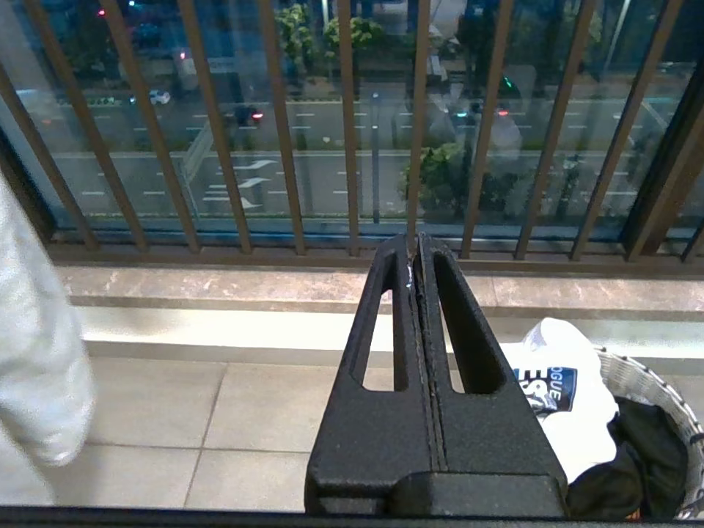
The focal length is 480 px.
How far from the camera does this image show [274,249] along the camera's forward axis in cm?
114.1

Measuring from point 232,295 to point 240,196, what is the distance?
0.233 m

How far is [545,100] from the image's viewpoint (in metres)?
0.851

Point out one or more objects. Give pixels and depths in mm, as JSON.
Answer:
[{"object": "black cloth", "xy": [639, 455], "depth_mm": 767}]

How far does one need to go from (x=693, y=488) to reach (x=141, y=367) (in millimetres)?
1251

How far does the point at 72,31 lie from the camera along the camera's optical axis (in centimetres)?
82.9

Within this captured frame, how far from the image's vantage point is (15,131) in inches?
39.65

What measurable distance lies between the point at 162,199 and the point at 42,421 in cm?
54.9

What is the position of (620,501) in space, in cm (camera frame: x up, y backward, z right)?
(-38.1, -73.7, 43.0)

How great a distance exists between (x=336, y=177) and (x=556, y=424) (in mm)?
626

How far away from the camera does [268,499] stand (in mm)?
1061

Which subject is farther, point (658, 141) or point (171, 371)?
point (171, 371)

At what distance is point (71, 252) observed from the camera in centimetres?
117.0

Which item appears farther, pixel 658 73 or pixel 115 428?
pixel 115 428

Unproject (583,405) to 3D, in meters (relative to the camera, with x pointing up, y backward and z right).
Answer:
(-0.228, -0.747, 0.373)

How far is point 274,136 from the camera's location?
94.3 centimetres

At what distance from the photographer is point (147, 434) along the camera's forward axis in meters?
1.177
